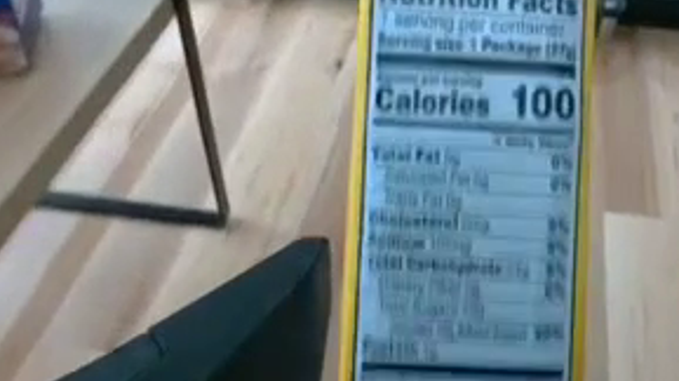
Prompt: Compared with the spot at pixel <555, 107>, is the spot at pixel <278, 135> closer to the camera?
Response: No.

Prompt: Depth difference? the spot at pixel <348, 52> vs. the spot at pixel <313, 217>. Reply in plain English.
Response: Roughly 4.4 in.

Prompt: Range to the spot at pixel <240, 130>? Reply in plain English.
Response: I'd say 19.2 in.

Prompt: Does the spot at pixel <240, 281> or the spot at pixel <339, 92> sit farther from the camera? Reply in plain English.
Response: The spot at pixel <339, 92> is further.

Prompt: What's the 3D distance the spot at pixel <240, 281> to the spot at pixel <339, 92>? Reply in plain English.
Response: That's roughly 16.7 in.

